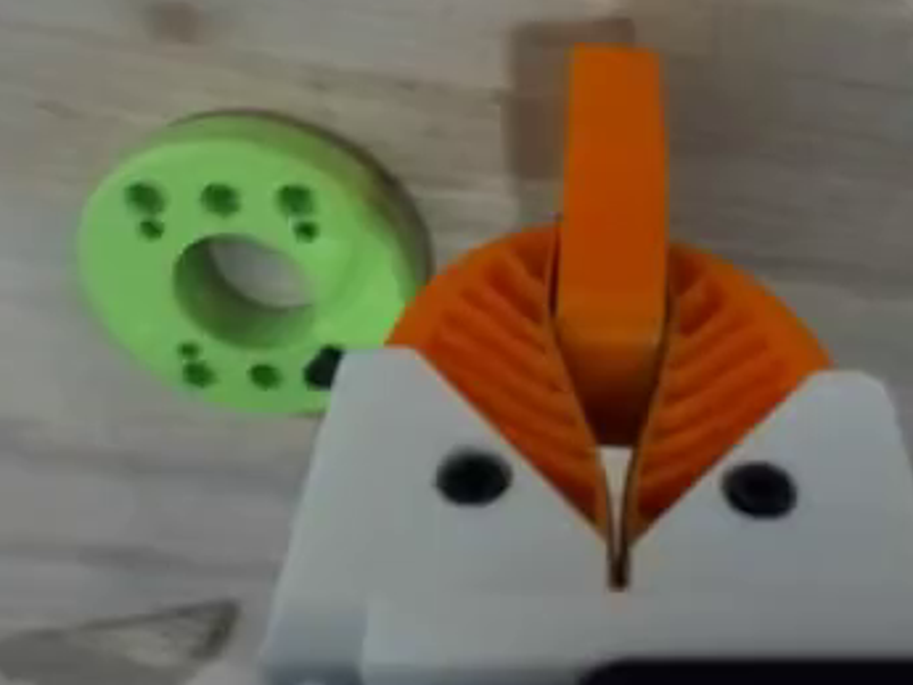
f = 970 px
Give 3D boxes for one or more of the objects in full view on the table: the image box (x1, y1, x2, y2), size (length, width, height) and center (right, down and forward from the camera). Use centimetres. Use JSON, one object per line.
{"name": "green plastic ring", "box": [77, 114, 429, 415], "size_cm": [8.6, 7.8, 2.1], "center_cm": [-5.4, -2.4, 27.0]}

